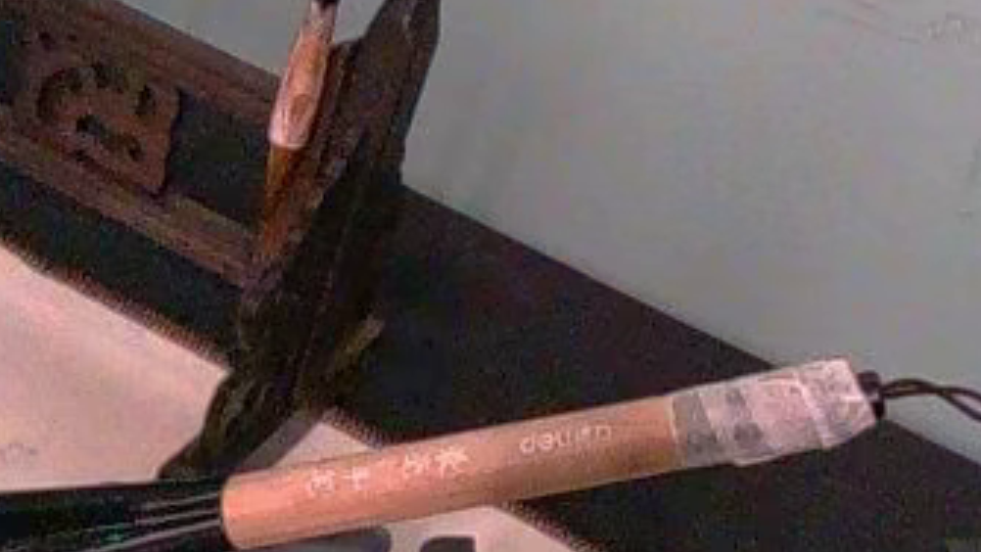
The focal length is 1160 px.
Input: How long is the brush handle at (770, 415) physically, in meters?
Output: 0.114 meters.
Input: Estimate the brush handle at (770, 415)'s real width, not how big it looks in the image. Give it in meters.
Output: 0.012 meters.
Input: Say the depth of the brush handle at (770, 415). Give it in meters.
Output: 0.197 meters.
